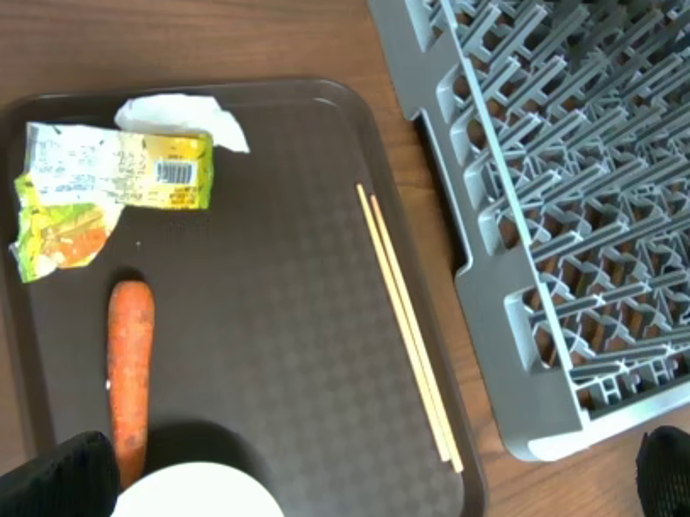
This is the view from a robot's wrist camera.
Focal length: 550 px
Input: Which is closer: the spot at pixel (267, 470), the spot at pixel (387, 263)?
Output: the spot at pixel (267, 470)
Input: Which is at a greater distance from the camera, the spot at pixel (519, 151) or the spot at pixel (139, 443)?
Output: the spot at pixel (519, 151)
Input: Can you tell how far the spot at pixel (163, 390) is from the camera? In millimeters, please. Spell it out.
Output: three hundred ninety-two millimetres
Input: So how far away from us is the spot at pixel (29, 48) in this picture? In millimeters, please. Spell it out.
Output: four hundred thirty-six millimetres
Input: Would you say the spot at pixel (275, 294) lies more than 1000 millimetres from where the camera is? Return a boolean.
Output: false
